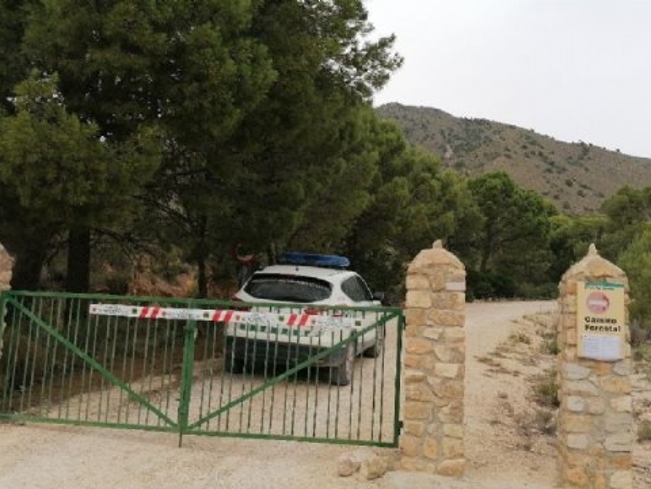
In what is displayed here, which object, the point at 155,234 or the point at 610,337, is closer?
the point at 610,337

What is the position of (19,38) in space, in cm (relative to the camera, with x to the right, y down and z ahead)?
(-464, -312, 949)

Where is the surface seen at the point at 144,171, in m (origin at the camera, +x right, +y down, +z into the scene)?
(-2.57, -1.03, 8.79)

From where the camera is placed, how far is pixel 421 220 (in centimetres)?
2532

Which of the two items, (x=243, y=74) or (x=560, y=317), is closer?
(x=560, y=317)

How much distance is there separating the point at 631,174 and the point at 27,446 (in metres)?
82.6

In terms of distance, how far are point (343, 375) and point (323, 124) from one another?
5.11m

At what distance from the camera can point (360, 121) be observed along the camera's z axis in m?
15.8

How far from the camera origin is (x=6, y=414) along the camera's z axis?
24.2 ft

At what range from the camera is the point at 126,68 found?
863cm

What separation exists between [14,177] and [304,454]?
16.9 feet

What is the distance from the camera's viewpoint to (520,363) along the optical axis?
545 inches

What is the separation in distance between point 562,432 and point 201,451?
3714 mm

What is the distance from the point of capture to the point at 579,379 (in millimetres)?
5688

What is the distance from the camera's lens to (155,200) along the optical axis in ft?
41.7

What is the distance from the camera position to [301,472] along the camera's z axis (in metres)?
6.02

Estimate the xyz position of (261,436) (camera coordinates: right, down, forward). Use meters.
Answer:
(-0.68, 2.02, 6.46)

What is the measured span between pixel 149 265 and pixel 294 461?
44.3 ft

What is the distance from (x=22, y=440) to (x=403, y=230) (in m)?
19.5

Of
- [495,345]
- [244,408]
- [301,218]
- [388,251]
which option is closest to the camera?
[244,408]

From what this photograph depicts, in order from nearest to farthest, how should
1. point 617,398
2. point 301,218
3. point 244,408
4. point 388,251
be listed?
point 617,398
point 244,408
point 301,218
point 388,251

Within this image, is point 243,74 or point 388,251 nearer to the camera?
point 243,74

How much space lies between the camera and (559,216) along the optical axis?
162ft
